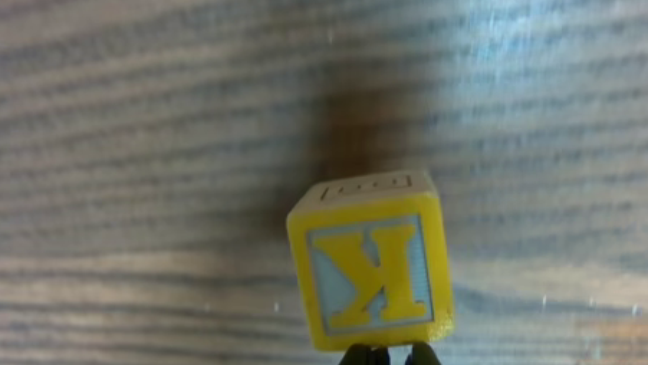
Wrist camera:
Which has the lower depth value, pixel (78, 130) or pixel (540, 30)?
Answer:
pixel (540, 30)
Need depth of pixel (186, 292) from the camera.
Answer:
13.0 centimetres
Pixel (161, 158) is less than 20 centimetres from camera, true?
Answer:
yes
depth from camera for pixel (525, 99)
Answer:
10.8 centimetres
need distance pixel (161, 158) to pixel (186, 292)
Answer:
3.6 centimetres
